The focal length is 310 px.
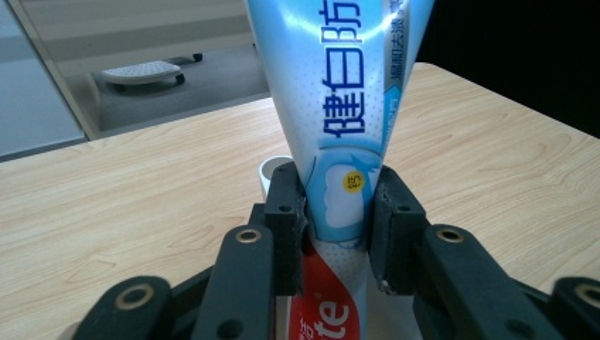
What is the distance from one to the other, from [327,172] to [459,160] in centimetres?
28.0

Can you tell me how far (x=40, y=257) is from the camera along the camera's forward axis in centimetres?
23.0

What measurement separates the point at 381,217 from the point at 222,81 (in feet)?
6.321

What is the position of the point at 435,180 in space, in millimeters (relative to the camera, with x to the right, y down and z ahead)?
(130, 11, 291)

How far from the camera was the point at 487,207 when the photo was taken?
0.264m

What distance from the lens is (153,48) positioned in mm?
1253

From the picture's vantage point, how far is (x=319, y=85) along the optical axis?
0.076 metres

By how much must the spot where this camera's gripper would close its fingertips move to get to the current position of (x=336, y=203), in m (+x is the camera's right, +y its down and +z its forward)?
(0.000, 0.003, -0.028)

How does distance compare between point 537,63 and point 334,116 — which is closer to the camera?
point 334,116

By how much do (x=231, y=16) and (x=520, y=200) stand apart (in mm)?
1339

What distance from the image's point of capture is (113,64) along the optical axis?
122.4 cm

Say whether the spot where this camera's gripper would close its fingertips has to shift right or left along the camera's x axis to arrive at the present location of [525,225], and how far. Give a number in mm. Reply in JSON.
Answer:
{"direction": "right", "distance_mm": 175}

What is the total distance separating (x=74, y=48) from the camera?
3.721 feet

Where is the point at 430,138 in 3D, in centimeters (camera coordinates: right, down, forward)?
(14.9, -3.5, 34.5)

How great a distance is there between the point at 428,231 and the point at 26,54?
147.1 centimetres

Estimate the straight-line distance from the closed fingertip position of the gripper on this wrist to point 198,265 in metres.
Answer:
0.153

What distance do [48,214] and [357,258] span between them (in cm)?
29.1

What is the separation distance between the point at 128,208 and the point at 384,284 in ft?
0.833

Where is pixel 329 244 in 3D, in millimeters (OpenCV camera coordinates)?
(9, 21, 87)

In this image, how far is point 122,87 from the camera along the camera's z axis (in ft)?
5.980

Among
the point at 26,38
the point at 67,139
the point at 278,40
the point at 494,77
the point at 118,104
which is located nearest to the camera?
the point at 278,40

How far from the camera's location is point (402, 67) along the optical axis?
7.7 cm

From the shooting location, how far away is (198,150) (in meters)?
0.333

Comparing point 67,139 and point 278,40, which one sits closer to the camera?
point 278,40

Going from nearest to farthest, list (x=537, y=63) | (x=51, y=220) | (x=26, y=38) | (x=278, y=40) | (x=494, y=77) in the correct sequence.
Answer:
(x=278, y=40), (x=51, y=220), (x=537, y=63), (x=494, y=77), (x=26, y=38)

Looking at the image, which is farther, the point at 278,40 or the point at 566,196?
the point at 566,196

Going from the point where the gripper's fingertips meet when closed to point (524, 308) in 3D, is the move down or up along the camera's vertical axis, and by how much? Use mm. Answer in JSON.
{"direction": "down", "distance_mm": 16}
